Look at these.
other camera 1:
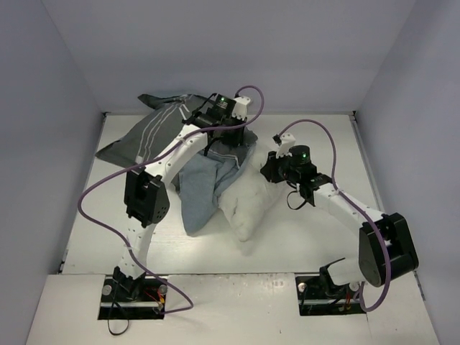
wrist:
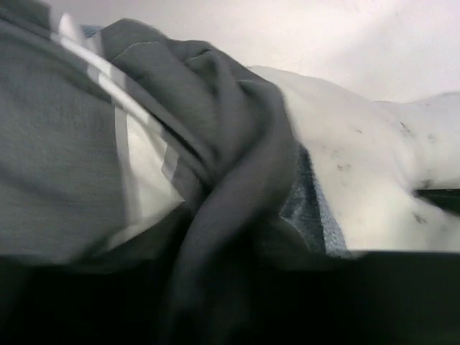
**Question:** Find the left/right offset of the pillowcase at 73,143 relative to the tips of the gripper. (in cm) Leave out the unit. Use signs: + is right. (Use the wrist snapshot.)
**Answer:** -6.4

